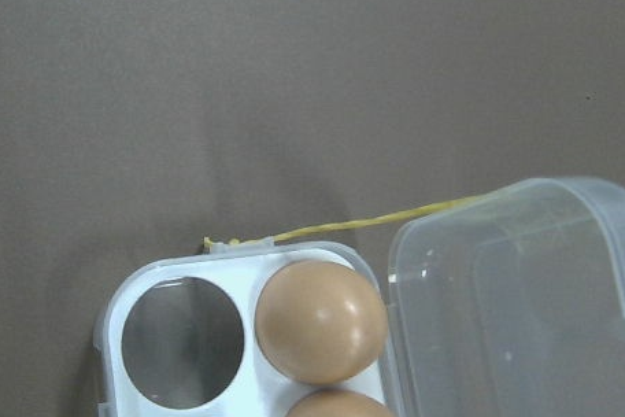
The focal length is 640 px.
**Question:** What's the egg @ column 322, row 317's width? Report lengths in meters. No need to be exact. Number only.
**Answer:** 0.04

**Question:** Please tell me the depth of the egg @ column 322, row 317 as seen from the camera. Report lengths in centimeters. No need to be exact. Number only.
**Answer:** 20

